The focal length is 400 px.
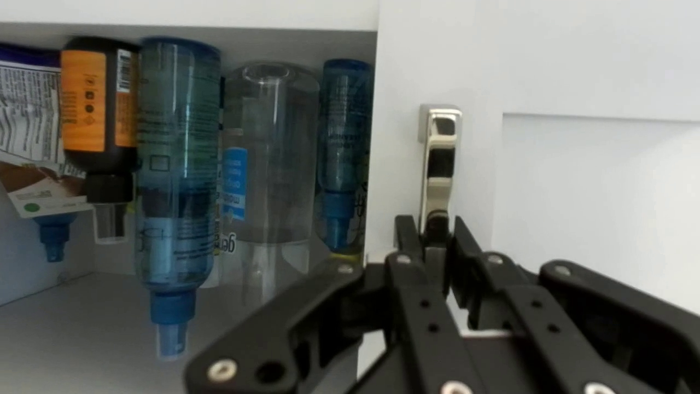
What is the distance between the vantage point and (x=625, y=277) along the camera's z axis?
0.182 meters

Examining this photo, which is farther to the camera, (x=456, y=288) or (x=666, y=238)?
(x=666, y=238)

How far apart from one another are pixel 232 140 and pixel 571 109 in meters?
0.203

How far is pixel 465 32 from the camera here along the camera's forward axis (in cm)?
17.8

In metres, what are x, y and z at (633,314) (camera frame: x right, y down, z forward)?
(0.070, 0.029, 0.100)

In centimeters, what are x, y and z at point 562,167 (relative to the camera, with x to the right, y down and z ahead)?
(9.3, -1.3, 17.9)

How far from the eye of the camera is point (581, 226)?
181mm

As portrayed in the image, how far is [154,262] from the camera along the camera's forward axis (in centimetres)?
23.9

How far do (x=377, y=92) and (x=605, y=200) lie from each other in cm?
11.3

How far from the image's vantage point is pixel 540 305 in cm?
9.7

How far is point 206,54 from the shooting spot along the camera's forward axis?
243mm

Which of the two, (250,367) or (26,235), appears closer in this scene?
(250,367)

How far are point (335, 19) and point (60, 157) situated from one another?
0.869 feet

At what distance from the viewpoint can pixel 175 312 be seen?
0.251 metres

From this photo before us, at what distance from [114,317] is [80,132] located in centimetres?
24.0

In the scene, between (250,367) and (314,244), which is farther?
(314,244)

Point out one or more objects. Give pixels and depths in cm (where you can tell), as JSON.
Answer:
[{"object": "small blue bottle", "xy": [345, 125], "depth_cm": 26.2}, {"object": "shiny handle", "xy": [440, 156], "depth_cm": 15.5}, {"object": "orange label", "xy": [98, 104], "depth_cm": 23.3}, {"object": "big clear bottle", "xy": [270, 115]}, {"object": "white door", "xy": [596, 219], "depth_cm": 18.0}, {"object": "tall blue bottle", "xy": [177, 121], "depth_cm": 24.1}]

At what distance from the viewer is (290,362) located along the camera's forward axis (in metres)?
0.086
